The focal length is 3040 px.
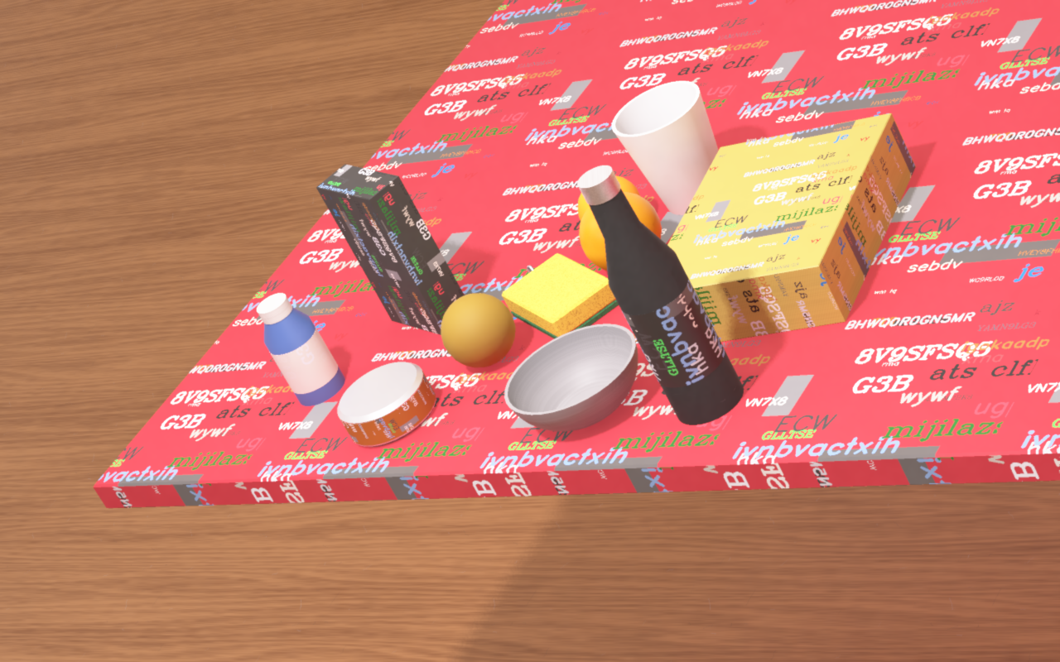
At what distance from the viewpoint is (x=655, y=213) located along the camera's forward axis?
2.736 m

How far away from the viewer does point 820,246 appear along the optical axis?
2.514 metres

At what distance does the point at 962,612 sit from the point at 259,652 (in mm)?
993

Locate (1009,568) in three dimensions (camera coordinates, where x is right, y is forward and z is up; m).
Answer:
(0.520, 3.299, -0.257)

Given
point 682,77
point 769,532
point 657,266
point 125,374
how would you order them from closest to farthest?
point 657,266
point 682,77
point 769,532
point 125,374

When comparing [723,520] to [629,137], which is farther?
[723,520]

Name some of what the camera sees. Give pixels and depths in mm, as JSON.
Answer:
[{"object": "bottle", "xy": [299, 352], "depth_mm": 2783}, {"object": "can", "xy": [387, 404], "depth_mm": 2675}]

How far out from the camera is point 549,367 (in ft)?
8.589

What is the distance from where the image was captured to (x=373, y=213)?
2747 mm

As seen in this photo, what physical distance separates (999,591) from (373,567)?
934 mm

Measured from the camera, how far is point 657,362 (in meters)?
2.461

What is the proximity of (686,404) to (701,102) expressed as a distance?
15.32 inches

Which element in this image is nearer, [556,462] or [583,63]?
[556,462]

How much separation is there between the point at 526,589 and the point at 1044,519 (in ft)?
2.213

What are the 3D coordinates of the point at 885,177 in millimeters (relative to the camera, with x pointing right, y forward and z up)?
(307, 2622, 132)

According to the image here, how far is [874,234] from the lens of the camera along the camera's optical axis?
2587 mm

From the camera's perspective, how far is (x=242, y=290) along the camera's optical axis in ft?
15.550

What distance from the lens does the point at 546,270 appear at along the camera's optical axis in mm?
2769
